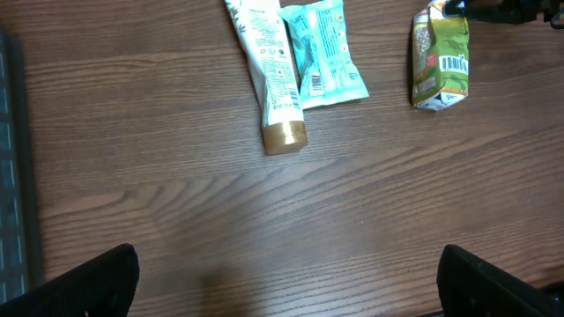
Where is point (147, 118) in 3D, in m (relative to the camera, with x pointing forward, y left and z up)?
(0.337, 0.160, 0.048)

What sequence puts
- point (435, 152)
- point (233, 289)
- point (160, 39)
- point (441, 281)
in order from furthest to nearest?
1. point (435, 152)
2. point (160, 39)
3. point (233, 289)
4. point (441, 281)

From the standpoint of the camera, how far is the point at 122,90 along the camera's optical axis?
1.105ft

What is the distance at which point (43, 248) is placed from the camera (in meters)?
0.310

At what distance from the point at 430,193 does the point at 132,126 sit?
0.375 meters

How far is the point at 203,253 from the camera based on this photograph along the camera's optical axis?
32.8cm

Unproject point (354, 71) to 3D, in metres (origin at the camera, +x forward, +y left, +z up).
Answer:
(0.344, -0.086, 0.105)

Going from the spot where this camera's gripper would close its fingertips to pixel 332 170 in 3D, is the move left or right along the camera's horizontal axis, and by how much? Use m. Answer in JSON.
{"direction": "right", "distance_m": 0.062}

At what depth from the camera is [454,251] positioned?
0.084 metres

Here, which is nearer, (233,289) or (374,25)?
(233,289)

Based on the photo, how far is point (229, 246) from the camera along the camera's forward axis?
332 millimetres

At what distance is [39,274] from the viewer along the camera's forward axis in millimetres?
301

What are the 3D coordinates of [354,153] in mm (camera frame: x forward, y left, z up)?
(359, -89, 7)

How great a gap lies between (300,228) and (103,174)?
0.235 meters

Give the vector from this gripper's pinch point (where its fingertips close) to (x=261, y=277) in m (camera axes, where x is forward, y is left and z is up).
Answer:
(0.237, 0.025, -0.104)

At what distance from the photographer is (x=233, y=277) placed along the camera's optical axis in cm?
32.9

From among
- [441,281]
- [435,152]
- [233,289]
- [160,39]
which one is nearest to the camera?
[441,281]

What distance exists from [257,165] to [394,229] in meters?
0.186

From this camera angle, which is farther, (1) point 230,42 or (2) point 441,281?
(1) point 230,42

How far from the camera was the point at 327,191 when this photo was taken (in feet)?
1.150

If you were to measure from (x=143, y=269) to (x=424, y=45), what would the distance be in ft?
1.396

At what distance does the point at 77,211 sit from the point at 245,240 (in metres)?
0.191

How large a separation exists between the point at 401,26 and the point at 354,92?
0.421 ft

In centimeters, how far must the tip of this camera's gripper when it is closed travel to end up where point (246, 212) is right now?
24.8

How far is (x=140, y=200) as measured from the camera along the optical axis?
326 millimetres

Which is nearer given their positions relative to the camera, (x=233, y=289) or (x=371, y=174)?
(x=233, y=289)

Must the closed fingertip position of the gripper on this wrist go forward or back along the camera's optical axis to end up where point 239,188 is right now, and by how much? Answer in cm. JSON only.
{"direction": "forward", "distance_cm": 24.4}
